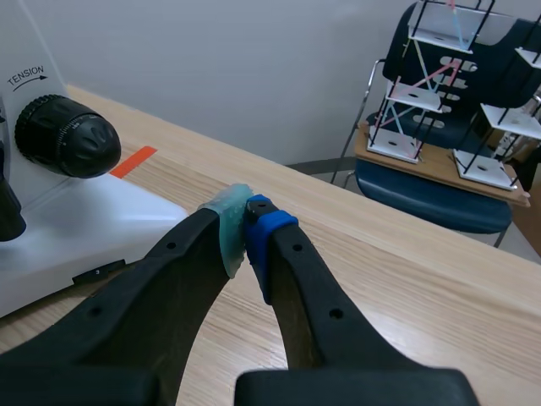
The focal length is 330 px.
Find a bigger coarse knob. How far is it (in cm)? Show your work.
Pixel: (38, 118)
Endpoints: (52, 172), (84, 105)
Size in the image = sqrt((84 - 52)^2 + (172 - 105)^2) = 74 px
True size ≈ 5.4 cm
Distance = focal length * true size / size in the image = 330 * 5.4 / 74 = 24.1 cm
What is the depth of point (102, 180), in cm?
31.1
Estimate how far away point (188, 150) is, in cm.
46.5
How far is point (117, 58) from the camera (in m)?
0.879
